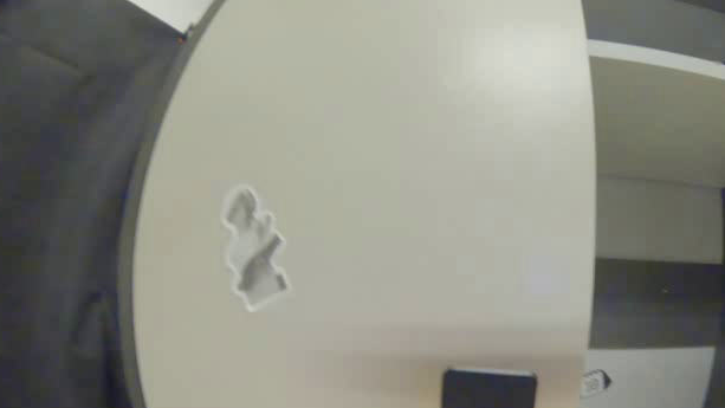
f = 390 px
Roughly how far is the white shelf located at column 700, row 115 from point column 401, row 1 in the actual scene? Tell me briefly.
Answer: approx 234 mm
Am I right that the white shelf located at column 700, row 115 is closer to the camera than point column 401, row 243, or not? Yes or no?
Answer: no
Assess if point column 703, row 277 is at a larger distance from the camera than point column 369, row 49. Yes or no?
Answer: yes
How much distance separates the camera from point column 649, row 354? Tell me briefly.
Answer: Estimated at 331 mm.
